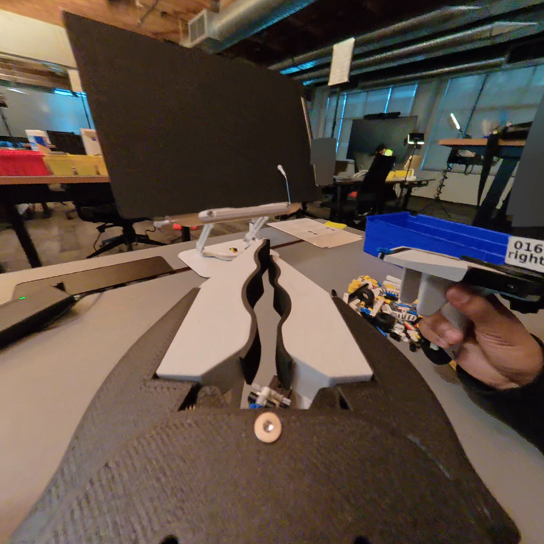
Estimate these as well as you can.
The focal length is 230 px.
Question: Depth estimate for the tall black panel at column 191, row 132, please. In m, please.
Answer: roughly 0.41 m

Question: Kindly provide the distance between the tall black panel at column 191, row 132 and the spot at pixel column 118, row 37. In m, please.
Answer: roughly 0.15 m

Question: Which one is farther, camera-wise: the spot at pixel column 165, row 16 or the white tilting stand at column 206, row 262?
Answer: the spot at pixel column 165, row 16

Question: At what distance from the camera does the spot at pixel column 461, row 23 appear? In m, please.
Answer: roughly 3.39 m

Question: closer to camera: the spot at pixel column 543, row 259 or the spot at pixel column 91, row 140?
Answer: the spot at pixel column 543, row 259

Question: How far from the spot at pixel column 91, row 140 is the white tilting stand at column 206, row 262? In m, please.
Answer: roughly 1.77 m

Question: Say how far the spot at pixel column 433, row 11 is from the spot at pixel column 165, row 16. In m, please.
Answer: roughly 4.88 m

